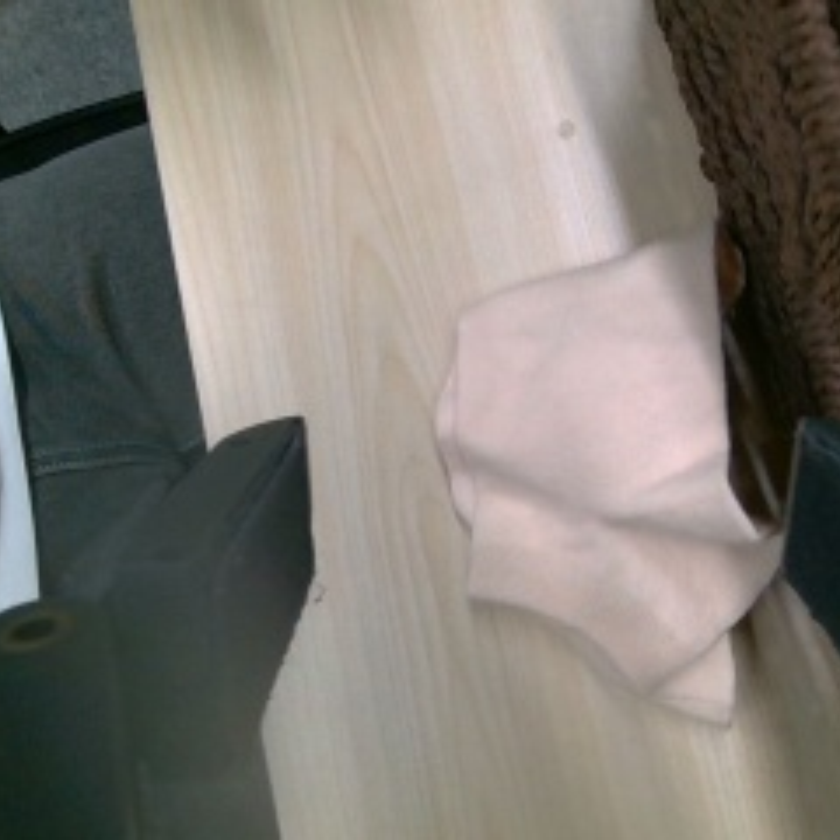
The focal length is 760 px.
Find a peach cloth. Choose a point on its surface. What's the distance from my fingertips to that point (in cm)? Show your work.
Where the fingertips would meet: at (542, 463), depth: about 11.2 cm
Peach cloth: at (582, 428), depth: about 21.6 cm
Ahead = object depth - fingertip depth = 21.6 - 11.2 = 10.4 cm
Right of the fingertips: about 2.0 cm
Down from the fingertips: about -0.4 cm
Total distance = sqrt(ahead^2 + right^2 + down^2) = sqrt(10.4^2 + 2.0^2 + (-0.4)^2) = 10.6 cm
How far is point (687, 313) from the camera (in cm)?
20.9
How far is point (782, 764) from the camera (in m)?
0.223
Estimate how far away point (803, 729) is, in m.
0.223
